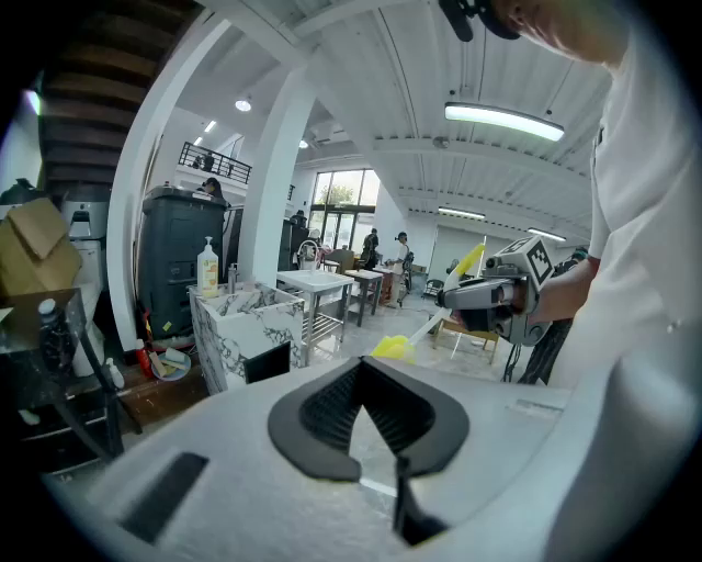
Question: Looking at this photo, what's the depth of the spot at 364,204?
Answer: 551.6 centimetres, roughly.

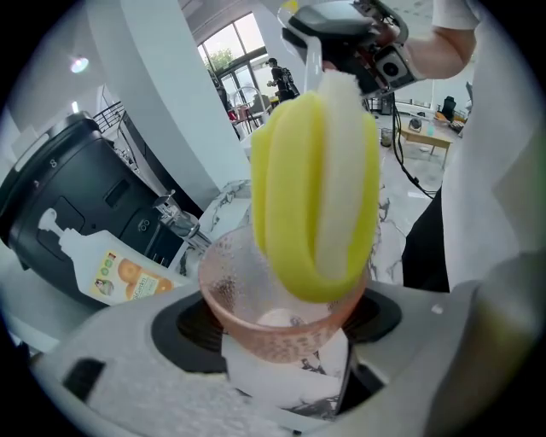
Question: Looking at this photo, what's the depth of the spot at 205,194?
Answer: 46.0 centimetres, roughly.

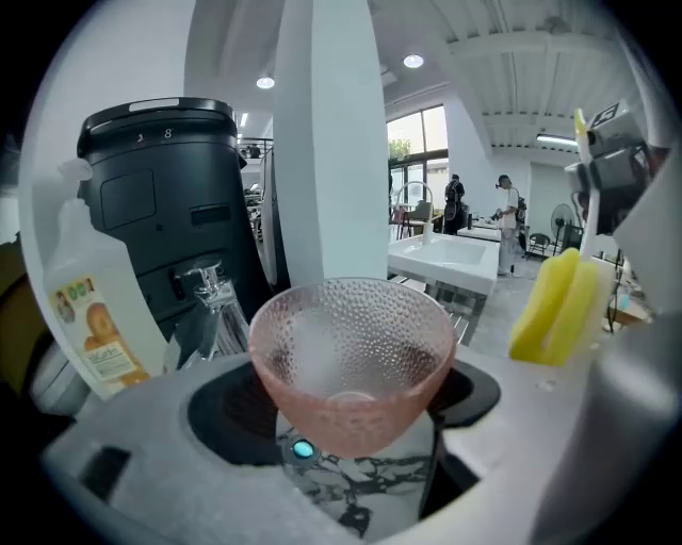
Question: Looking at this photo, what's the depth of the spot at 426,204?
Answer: 237.6 centimetres, roughly.

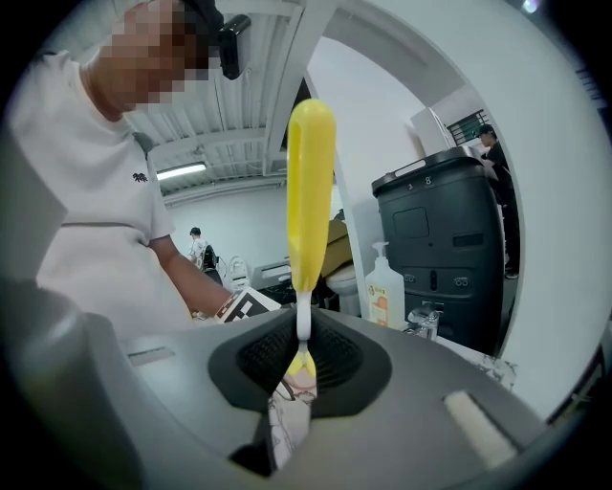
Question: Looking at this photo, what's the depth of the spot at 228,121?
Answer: 156.7 centimetres, roughly.

